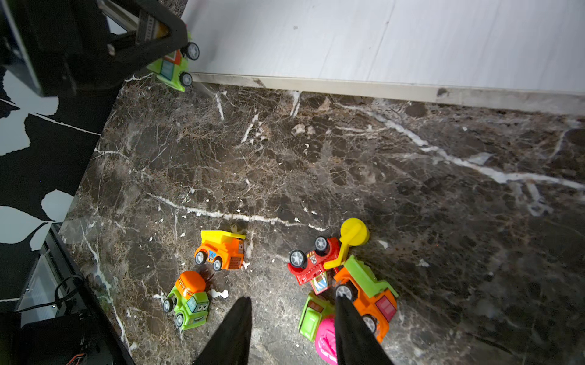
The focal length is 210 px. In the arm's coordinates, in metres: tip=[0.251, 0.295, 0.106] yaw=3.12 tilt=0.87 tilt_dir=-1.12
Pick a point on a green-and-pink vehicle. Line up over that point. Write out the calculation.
Green-and-pink vehicle: pixel (313, 319)
Spot straight below the gripper: (335, 284)
Offset right in the picture ~ -0.016 m
Offset up in the picture ~ -0.022 m
Picture right, in the arm's axes = (cos(yaw), sin(yaw)) = (cos(3.12), sin(3.12)) = (-1.000, 0.022)
Picture up, in the arm's axes = (-sin(yaw), cos(yaw)) = (-0.022, -1.000)
Move = offset right * picture right + offset up * picture up = -0.016 * (-1.000, 0.022) + (-0.022) * (-0.022, -1.000) = (0.016, 0.022) m
Target = tip + move = (0.251, 0.295) + (0.016, 0.022) = (0.267, 0.317) m
Length of the move = sqrt(0.016**2 + 0.022**2) = 0.027 m
Lined up before moving (within 0.02 m)? 0.027 >= 0.02, so no
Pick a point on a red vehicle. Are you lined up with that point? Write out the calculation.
Red vehicle: pixel (312, 262)
Spot straight below the gripper: (335, 284)
Offset right in the picture ~ -0.016 m
Offset up in the picture ~ 0.015 m
Picture right, in the arm's axes = (cos(yaw), sin(yaw)) = (cos(3.12), sin(3.12)) = (-1.000, 0.022)
Picture up, in the arm's axes = (-sin(yaw), cos(yaw)) = (-0.022, -1.000)
Move = offset right * picture right + offset up * picture up = -0.016 * (-1.000, 0.022) + 0.015 * (-0.022, -1.000) = (0.016, -0.015) m
Target = tip + move = (0.251, 0.295) + (0.016, -0.015) = (0.267, 0.280) m
Length of the move = sqrt(0.016**2 + (-0.015)**2) = 0.022 m
Lined up (within 0.02 m)? 0.022 >= 0.02, so no
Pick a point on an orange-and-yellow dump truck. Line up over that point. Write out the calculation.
Orange-and-yellow dump truck: pixel (221, 250)
Spot straight below the gripper: (335, 284)
Offset right in the picture ~ -0.114 m
Offset up in the picture ~ 0.023 m
Picture right, in the arm's axes = (cos(yaw), sin(yaw)) = (cos(3.12), sin(3.12)) = (-1.000, 0.022)
Picture up, in the arm's axes = (-sin(yaw), cos(yaw)) = (-0.022, -1.000)
Move = offset right * picture right + offset up * picture up = -0.114 * (-1.000, 0.022) + 0.023 * (-0.022, -1.000) = (0.113, -0.026) m
Target = tip + move = (0.251, 0.295) + (0.113, -0.026) = (0.364, 0.269) m
Length of the move = sqrt(0.113**2 + (-0.026)**2) = 0.116 m
Lined up before moving (within 0.02 m)? 0.116 >= 0.02, so no
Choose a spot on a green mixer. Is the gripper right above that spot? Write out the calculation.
Green mixer: pixel (188, 300)
Spot straight below the gripper: (335, 284)
Offset right in the picture ~ -0.157 m
Offset up in the picture ~ -0.025 m
Picture right, in the arm's axes = (cos(yaw), sin(yaw)) = (cos(3.12), sin(3.12)) = (-1.000, 0.022)
Picture up, in the arm's axes = (-sin(yaw), cos(yaw)) = (-0.022, -1.000)
Move = offset right * picture right + offset up * picture up = -0.157 * (-1.000, 0.022) + (-0.025) * (-0.022, -1.000) = (0.158, 0.022) m
Target = tip + move = (0.251, 0.295) + (0.158, 0.022) = (0.409, 0.317) m
Length of the move = sqrt(0.158**2 + 0.022**2) = 0.160 m
Lined up (within 0.02 m)? 0.160 >= 0.02, so no
